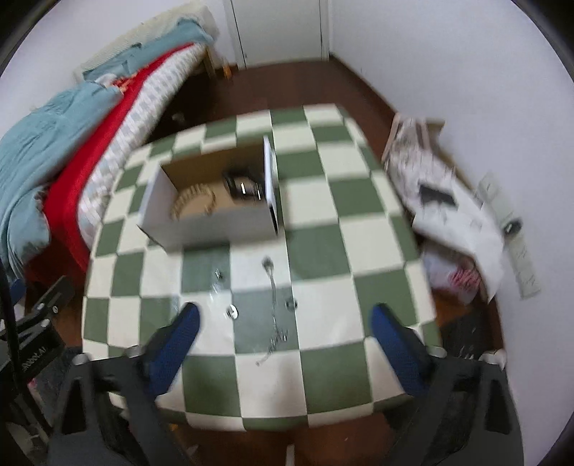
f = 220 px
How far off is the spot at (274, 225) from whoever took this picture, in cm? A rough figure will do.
About 28 centimetres from the camera.
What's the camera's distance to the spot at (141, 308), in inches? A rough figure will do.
The depth is 11 inches.
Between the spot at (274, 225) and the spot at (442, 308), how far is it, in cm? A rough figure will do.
About 71 centimetres apart.
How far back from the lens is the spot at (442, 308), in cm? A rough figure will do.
Its depth is about 62 centimetres.
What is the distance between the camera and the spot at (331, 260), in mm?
The camera is 279 millimetres from the spot at (331, 260).
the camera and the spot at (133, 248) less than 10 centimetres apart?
No.
